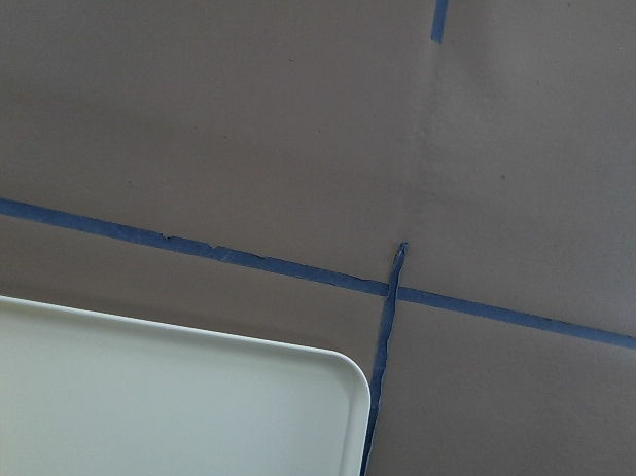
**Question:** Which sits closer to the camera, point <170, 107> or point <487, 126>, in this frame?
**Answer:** Point <170, 107>

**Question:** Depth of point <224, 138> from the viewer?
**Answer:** 34.0 cm

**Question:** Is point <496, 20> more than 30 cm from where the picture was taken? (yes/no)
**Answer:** Yes

